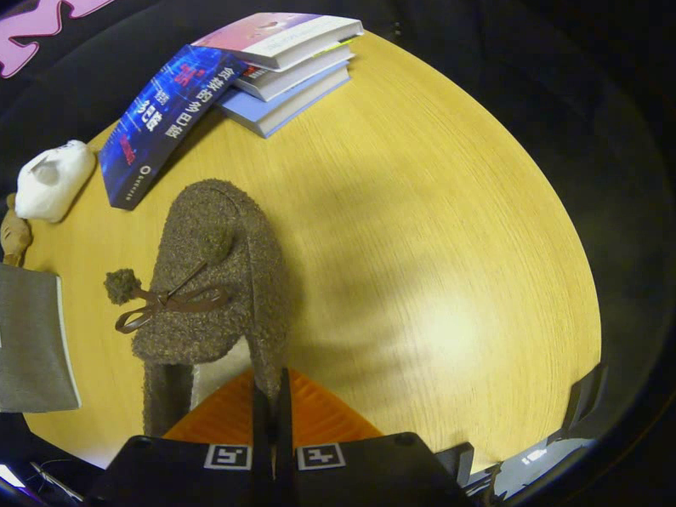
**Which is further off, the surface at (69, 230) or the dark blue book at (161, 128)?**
The surface at (69, 230)

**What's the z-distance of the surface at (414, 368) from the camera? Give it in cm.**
Around 20.6 cm

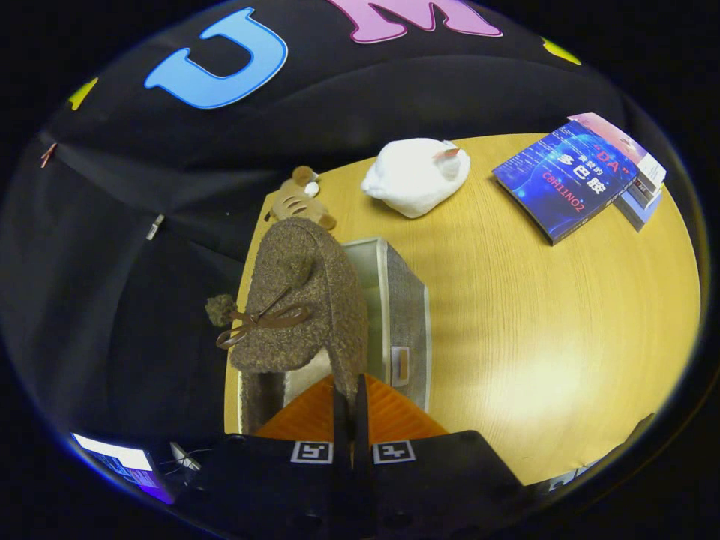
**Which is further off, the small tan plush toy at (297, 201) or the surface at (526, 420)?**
The small tan plush toy at (297, 201)

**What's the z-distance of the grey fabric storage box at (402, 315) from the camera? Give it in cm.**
Around 23.9 cm

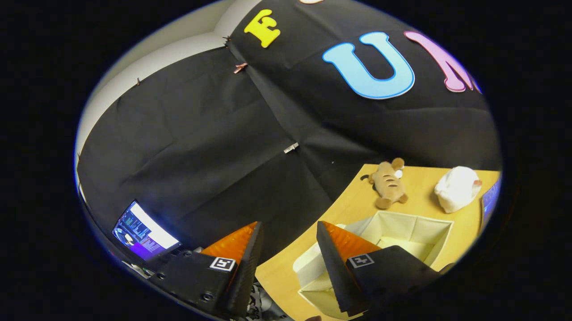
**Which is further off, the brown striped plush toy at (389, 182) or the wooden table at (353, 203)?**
The wooden table

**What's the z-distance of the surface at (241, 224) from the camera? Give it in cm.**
Around 80.2 cm

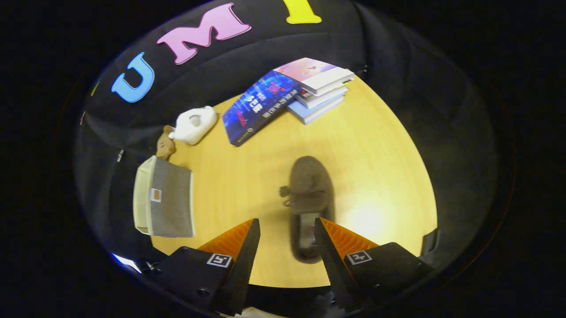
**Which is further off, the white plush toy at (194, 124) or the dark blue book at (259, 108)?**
The white plush toy

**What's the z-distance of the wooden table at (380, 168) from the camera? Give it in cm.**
Around 27.8 cm

